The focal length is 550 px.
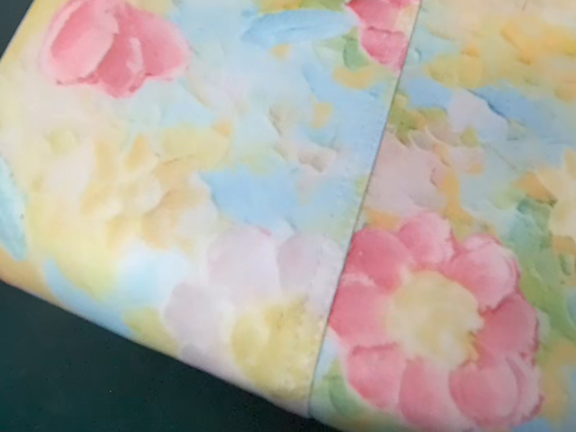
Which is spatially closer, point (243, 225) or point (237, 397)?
point (243, 225)

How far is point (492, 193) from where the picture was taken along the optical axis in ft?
0.48

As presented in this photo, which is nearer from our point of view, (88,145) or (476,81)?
(88,145)

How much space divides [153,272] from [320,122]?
5.9 cm

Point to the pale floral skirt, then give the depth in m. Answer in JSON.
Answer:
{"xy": [452, 115], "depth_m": 0.162}

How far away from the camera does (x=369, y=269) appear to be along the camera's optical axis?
133mm

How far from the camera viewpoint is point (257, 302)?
0.424ft

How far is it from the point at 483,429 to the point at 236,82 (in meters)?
0.10

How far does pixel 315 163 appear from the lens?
0.482 ft

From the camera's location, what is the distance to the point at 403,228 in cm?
13.9

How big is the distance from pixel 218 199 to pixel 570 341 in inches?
3.53

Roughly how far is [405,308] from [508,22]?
109mm

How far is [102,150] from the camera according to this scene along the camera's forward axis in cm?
14.0

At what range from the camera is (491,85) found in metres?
0.17

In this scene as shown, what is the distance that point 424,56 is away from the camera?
172 millimetres

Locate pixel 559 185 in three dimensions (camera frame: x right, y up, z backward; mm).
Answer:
(75, 8, -151)

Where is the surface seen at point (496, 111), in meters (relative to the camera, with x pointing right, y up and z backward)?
(0.063, 0.030, -0.165)
